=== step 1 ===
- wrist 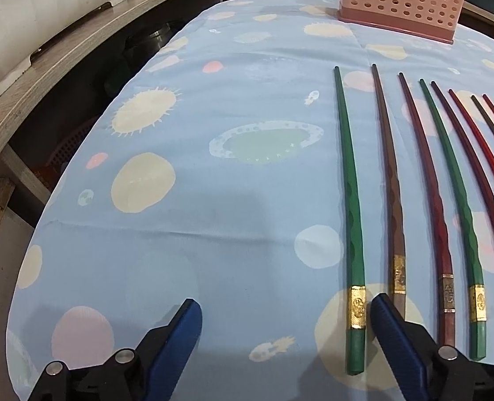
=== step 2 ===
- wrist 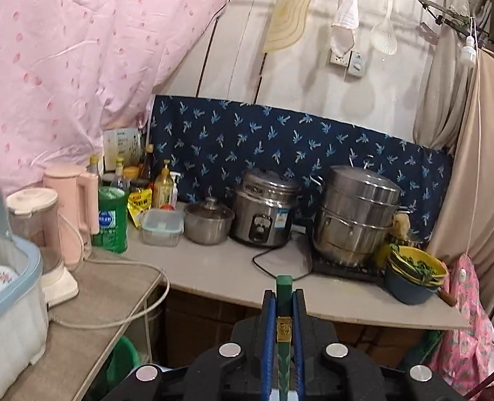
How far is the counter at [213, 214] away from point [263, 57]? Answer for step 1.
7.4 inches
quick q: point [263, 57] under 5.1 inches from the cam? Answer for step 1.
no
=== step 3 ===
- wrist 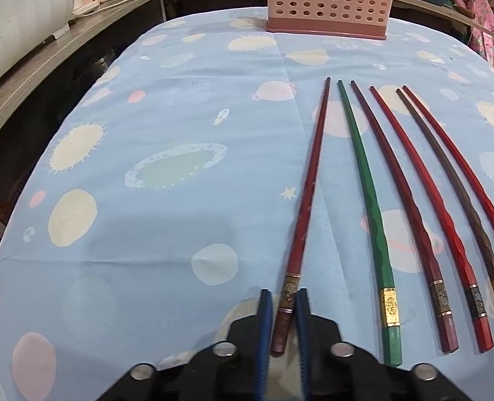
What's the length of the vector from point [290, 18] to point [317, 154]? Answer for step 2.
24.0 inches
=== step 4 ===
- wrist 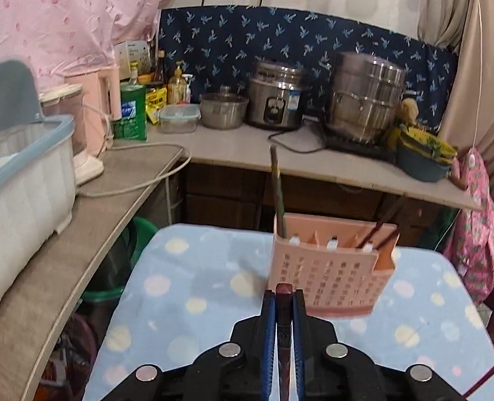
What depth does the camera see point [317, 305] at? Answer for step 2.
28.7 inches
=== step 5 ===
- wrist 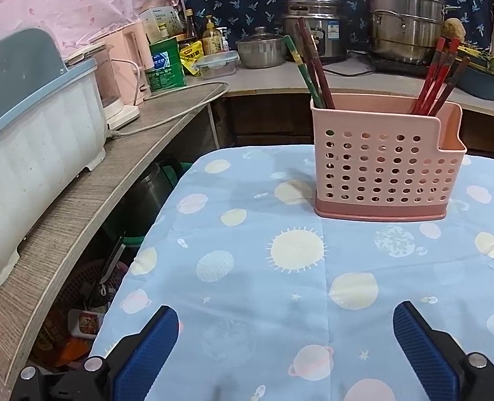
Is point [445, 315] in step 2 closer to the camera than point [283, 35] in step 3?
no
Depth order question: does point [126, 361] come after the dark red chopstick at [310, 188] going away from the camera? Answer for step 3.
no
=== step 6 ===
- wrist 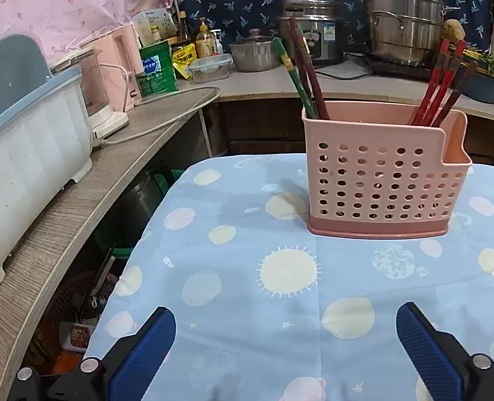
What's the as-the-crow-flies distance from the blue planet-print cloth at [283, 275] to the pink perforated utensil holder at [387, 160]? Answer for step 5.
6.8 inches
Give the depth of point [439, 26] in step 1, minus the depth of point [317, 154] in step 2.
-35.1 inches
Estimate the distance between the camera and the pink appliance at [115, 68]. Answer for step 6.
23.0 inches
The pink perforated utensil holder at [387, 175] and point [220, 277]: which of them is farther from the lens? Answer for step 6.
point [220, 277]
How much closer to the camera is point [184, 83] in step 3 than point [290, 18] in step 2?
25.6 inches
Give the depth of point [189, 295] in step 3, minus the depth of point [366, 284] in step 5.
-4.8 inches
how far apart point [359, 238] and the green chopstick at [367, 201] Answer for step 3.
1.1 inches
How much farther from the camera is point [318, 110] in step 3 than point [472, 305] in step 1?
4.6 inches
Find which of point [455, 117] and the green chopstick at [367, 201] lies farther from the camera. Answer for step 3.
point [455, 117]
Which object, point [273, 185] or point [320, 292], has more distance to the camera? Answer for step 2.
point [273, 185]
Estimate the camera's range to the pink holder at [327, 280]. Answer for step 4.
13.9 inches
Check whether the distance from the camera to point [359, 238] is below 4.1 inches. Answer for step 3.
no
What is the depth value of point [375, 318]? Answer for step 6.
8.7 inches
